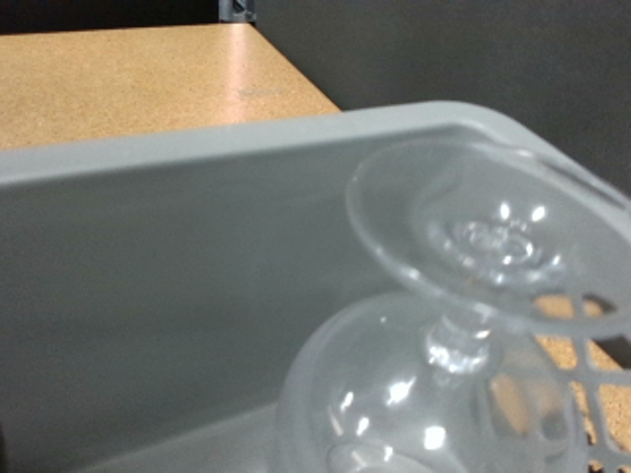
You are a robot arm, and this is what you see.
In terms of distance to the camera, between the bin located at x=178, y=257 and the surface at x=560, y=442 the larger belongs to the bin located at x=178, y=257.
In terms of distance to the camera, between the surface at x=280, y=304 and the surface at x=507, y=363 the larger belongs to the surface at x=280, y=304.
In terms of distance to the camera, between the surface at x=401, y=432 and the surface at x=231, y=310 the larger belongs to the surface at x=231, y=310.
In terms of distance to the camera, between the surface at x=174, y=314 and the surface at x=442, y=64 the larger belongs to the surface at x=442, y=64.
The real-world distance between the surface at x=507, y=363 and the bin located at x=178, y=257 is approximately 9.9 cm.
As the crow flies, the surface at x=560, y=442 to the surface at x=231, y=310 is 10.9 cm.
